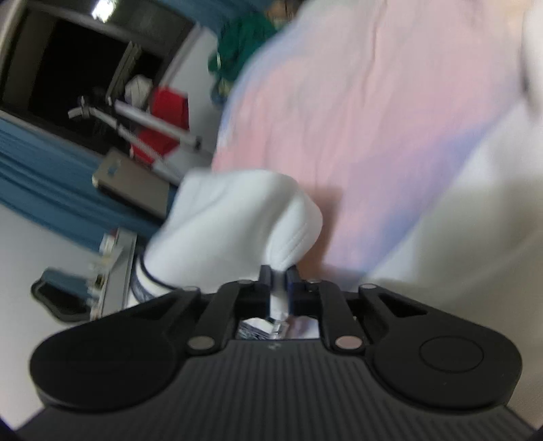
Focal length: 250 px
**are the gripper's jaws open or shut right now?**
closed, or nearly so

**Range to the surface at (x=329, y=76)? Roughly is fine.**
Roughly 23 cm.

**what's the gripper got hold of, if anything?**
a piece of white cloth

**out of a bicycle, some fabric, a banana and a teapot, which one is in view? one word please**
fabric

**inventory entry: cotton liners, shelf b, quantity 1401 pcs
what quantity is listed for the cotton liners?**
1401 pcs

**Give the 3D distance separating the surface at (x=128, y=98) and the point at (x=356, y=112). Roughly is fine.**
It's about 229 cm.

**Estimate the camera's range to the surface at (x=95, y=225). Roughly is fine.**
It's 186 cm away.

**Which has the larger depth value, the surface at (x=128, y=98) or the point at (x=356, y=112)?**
The surface at (x=128, y=98), by depth.

